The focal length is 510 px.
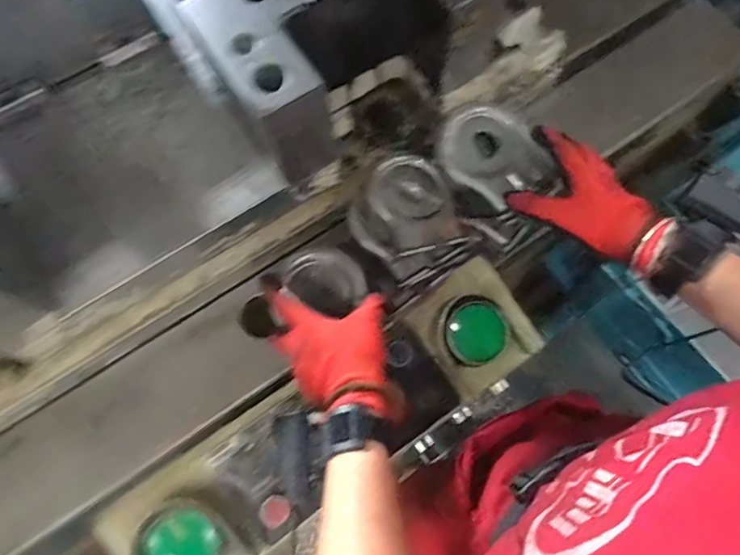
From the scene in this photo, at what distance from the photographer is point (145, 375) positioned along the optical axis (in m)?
0.567

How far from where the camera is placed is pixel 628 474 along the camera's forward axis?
0.249m

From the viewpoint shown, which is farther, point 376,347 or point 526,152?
point 526,152

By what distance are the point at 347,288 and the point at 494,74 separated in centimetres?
27.3

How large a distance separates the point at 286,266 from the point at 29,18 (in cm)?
29.9

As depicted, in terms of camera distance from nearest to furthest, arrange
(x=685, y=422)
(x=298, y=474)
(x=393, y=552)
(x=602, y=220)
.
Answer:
(x=685, y=422), (x=393, y=552), (x=298, y=474), (x=602, y=220)

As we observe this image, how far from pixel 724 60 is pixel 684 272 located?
0.564 meters

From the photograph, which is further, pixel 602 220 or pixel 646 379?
pixel 646 379

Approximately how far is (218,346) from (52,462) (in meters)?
0.199

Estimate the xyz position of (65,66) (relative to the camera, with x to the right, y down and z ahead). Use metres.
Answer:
(-0.280, -0.195, 0.500)

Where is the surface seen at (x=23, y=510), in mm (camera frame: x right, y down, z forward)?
(-348, 236, 537)

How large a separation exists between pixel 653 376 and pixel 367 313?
27.91 inches

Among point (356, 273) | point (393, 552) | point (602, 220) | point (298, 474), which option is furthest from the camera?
point (356, 273)

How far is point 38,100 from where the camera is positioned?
0.511m

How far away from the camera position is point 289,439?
39.3cm

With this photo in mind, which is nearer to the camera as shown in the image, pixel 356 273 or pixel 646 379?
pixel 356 273

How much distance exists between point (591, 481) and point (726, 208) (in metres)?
0.982

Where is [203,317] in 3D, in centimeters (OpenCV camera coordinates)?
(-17.6, 4.3, 56.3)

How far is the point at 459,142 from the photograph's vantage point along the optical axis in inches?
21.11

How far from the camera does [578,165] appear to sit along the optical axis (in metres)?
0.455

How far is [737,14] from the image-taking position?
4.441 ft

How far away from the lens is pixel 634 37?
26.55 inches

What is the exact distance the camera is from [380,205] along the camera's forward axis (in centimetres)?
53.2
